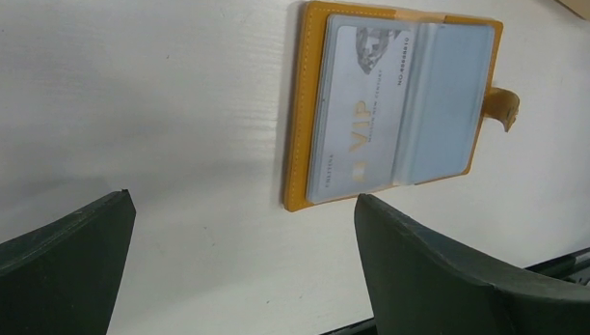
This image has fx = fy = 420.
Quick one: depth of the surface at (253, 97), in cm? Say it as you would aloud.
nineteen centimetres
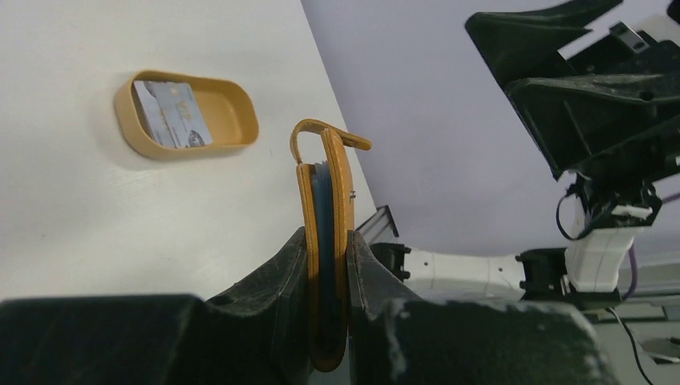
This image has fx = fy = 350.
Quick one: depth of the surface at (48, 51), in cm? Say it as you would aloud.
thirty-six centimetres
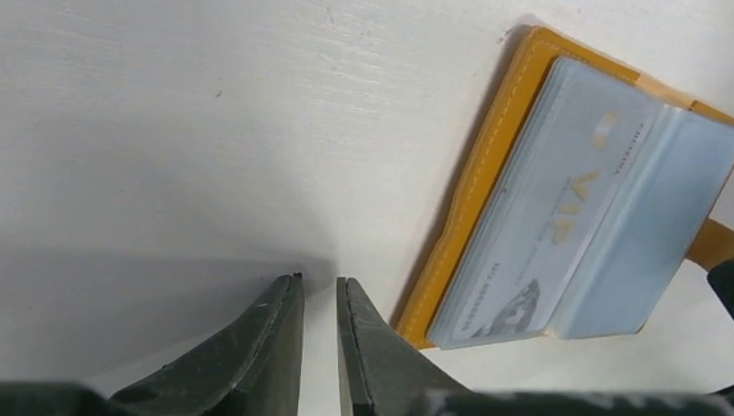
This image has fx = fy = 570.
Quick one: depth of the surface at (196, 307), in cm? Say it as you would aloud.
fourteen centimetres
